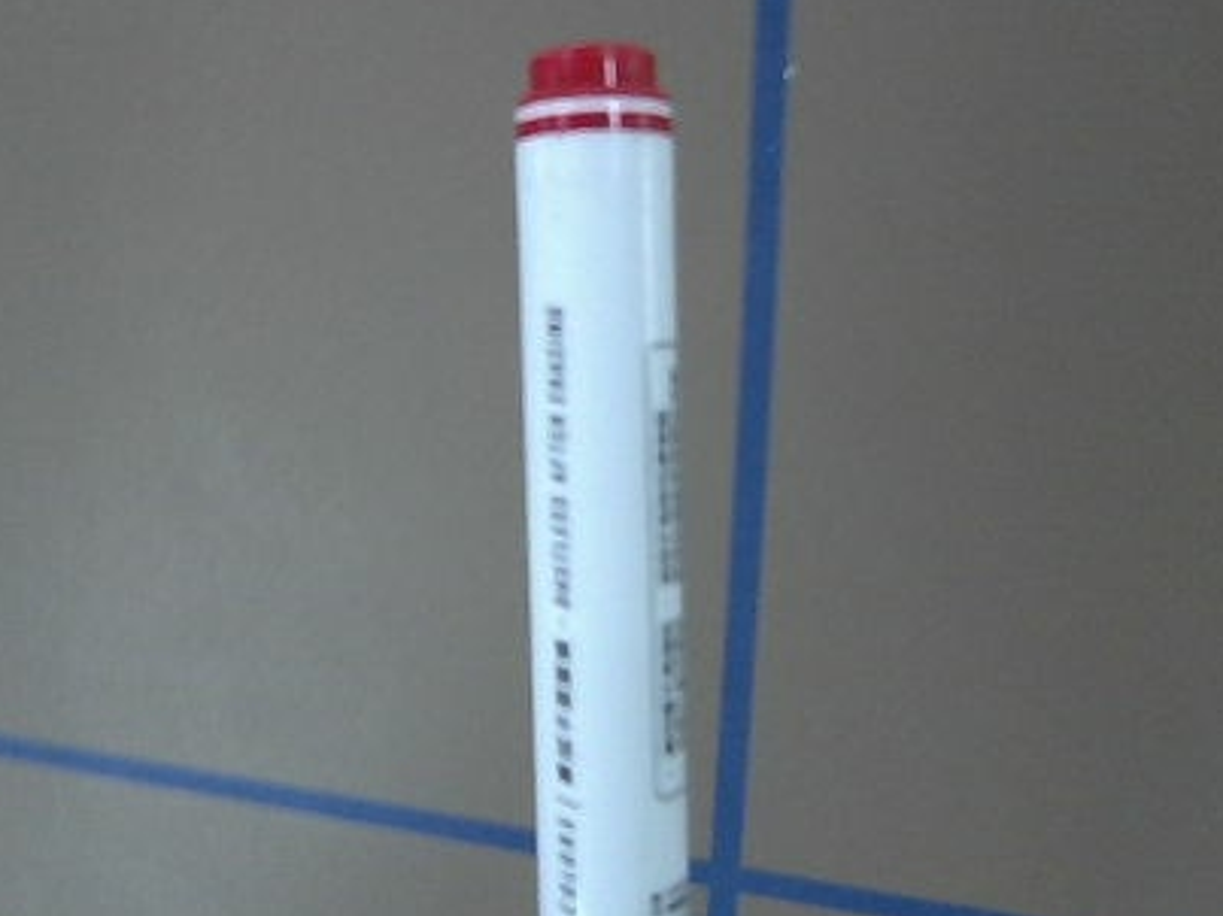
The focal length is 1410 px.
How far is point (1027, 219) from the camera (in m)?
0.401
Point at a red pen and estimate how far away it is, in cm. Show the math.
Position in the image: (593, 550)
Edges: (529, 573), (681, 568)
Size in pixels = sqrt((681 - 529)^2 + (573 - 568)^2) = 152 px
Actual size: about 1.4 cm
Distance = focal length * actual size / size in pixels = 1410 * 1.4 / 152 = 13.0 cm
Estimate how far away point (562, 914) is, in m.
0.129
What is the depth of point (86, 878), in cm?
55.0
